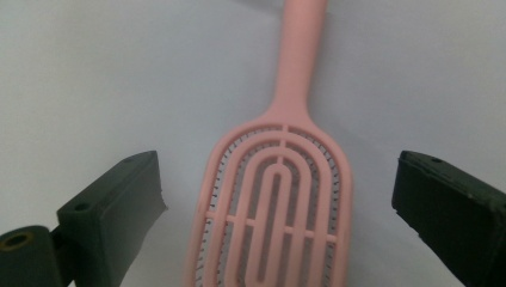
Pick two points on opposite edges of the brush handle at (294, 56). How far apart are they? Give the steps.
Actual size ≈ 2.2 cm
Opposite edges: (279, 54), (314, 59)
Apparent size = √((314 - 279)² + (59 - 54)²) = 35 px
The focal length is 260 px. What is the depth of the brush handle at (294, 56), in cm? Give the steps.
Distance = focal length × actual size / apparent size = 260 × 2.2 / 35 = 16.3 cm
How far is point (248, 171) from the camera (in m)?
0.135
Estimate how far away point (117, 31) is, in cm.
21.9
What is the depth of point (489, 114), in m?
0.150
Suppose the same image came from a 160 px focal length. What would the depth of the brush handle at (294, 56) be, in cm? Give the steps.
Distance = focal length × actual size / apparent size = 160 × 2.2 / 35 = 10.1 cm
